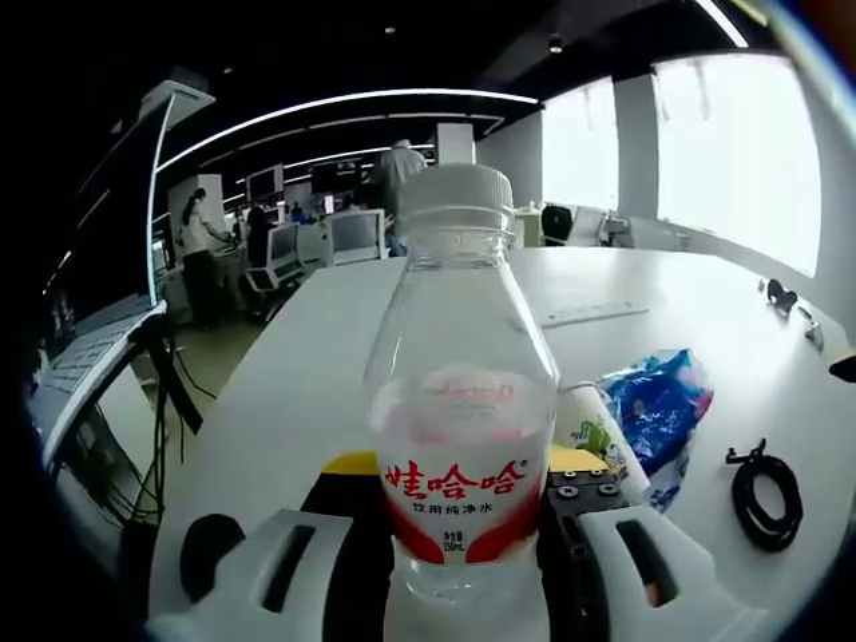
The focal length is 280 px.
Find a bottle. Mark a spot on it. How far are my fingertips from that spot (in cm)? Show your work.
Where the fingertips would meet: at (449, 438), depth ≈ 12.4 cm
Bottle: at (462, 375), depth ≈ 6.4 cm
Ahead = object depth − fingertip depth = 6.4 − 12.4 = -6.0 cm
Right of the fingertips ≈ 0.4 cm
Down from the fingertips ≈ -4.0 cm
Total distance = √(ahead² + right² + down²) = √((-6.0)² + 0.4² + (-4.0)²) = 7.2 cm
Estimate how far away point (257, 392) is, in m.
0.29
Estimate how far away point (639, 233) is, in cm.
126.2
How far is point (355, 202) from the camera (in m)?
2.03
